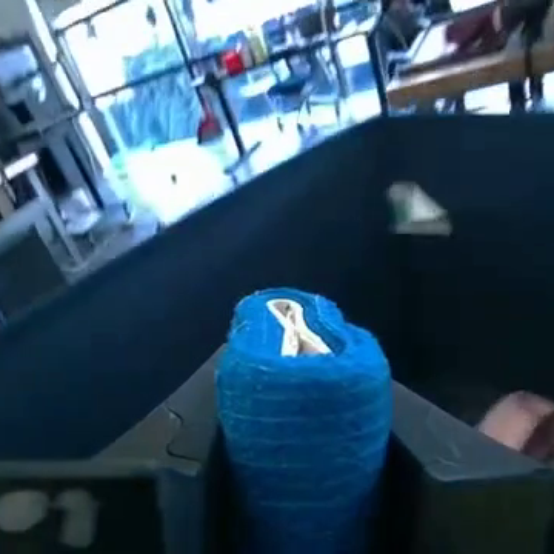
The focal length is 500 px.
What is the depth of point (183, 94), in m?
4.607
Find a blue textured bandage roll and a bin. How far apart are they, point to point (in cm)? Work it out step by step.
Blue textured bandage roll: at (308, 394), depth ≈ 6.4 cm
Bin: at (485, 262), depth ≈ 32.1 cm
Difference in the image plane ≈ 15.2 cm
Depth difference = 32.1 − 6.4 = 25.7 cm
Straight-line distance = √(difference in the image plane² + depth difference²) = √(15.2² + 25.7²) = 29.9 cm
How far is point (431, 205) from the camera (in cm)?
32.4
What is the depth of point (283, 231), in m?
0.305
